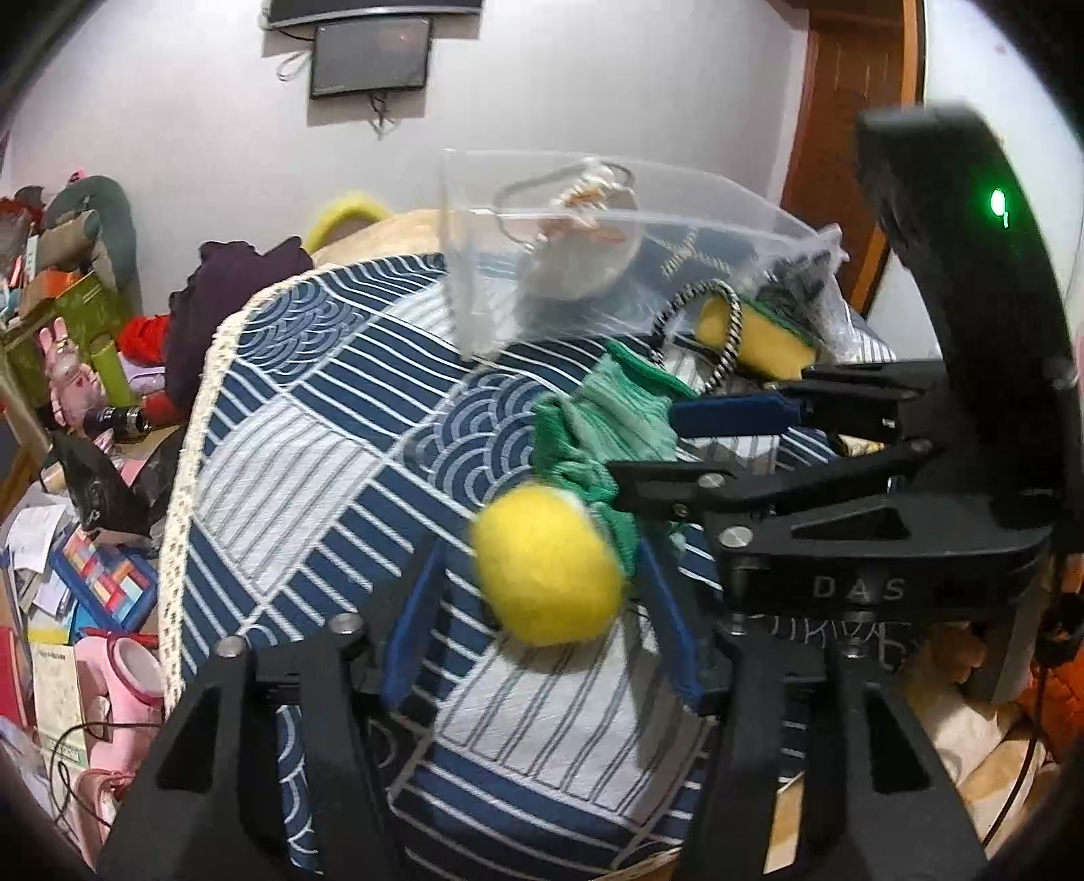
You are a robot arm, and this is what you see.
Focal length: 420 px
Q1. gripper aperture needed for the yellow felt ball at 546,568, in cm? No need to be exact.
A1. 4

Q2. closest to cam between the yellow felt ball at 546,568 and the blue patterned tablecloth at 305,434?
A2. yellow felt ball

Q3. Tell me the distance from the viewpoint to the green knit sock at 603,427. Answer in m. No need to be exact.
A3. 0.15

